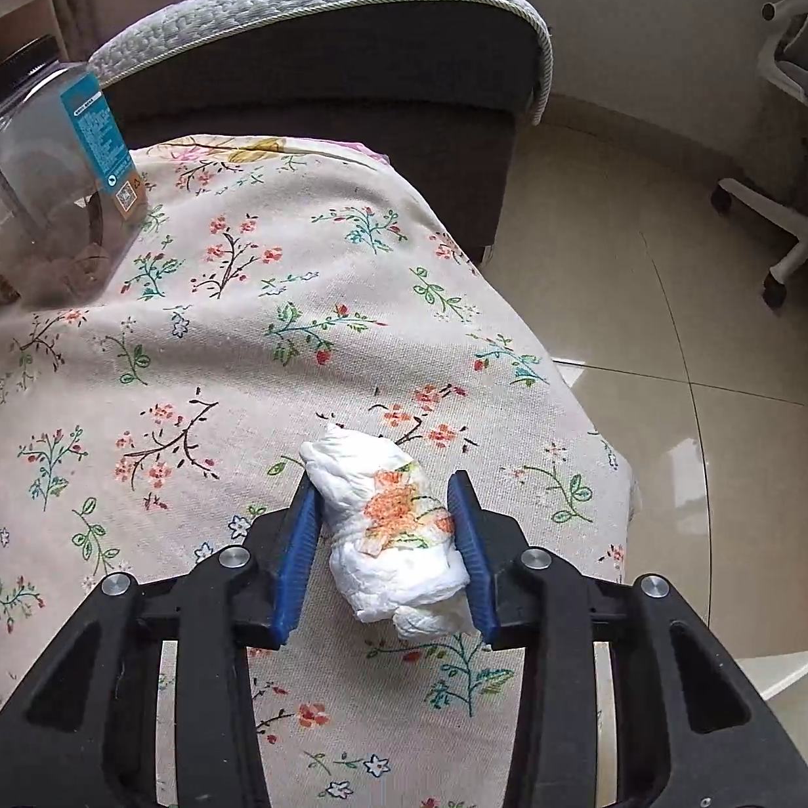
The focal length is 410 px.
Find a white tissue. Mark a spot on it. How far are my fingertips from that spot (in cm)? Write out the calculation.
Where the fingertips would meet: pixel (391, 495), depth: about 12.9 cm
White tissue: pixel (396, 566), depth: about 8.7 cm
Ahead = object depth - fingertip depth = 8.7 - 12.9 = -4.2 cm
Right of the fingertips: about 0.1 cm
Down from the fingertips: about 0.6 cm
Distance = sqrt(ahead^2 + right^2 + down^2) = sqrt((-4.2)^2 + 0.1^2 + 0.6^2) = 4.2 cm
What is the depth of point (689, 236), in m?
0.62
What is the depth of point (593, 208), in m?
0.64
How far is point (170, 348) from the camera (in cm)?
16.4
